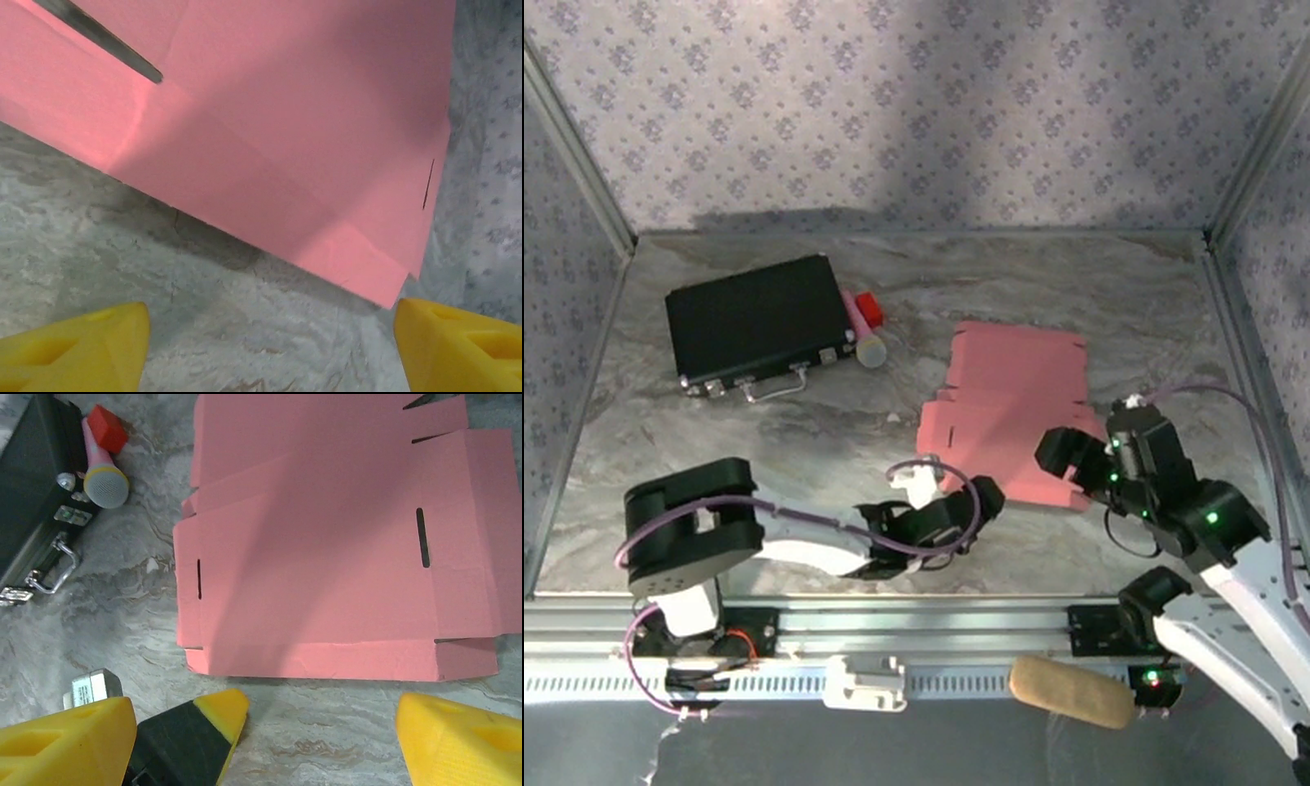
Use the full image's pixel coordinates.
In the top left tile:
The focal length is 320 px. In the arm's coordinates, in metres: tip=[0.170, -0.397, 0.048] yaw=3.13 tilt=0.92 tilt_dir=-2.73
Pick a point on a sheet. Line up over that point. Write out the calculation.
Sheet: pixel (269, 122)
Where the gripper would land: (200, 289)
Error right in the image: about 0.015 m
Error up in the image: about 0.057 m
Image right, in the arm's axes = (cos(yaw), sin(yaw)) = (cos(3.13), sin(3.13)) = (-1.000, 0.012)
Image up, in the arm's axes = (-sin(yaw), cos(yaw)) = (-0.012, -1.000)
Move = error right * image right + error up * image up = 0.015 * (-1.000, 0.012) + 0.057 * (-0.012, -1.000) = (-0.016, -0.057) m
Goal = tip + move = (0.170, -0.397) + (-0.016, -0.057) = (0.154, -0.454) m
Length of the move = sqrt((-0.016)^2 + (-0.057)^2) = 0.059 m
Lined up before the move (within 0.02 m)? 0.059 >= 0.02, so no
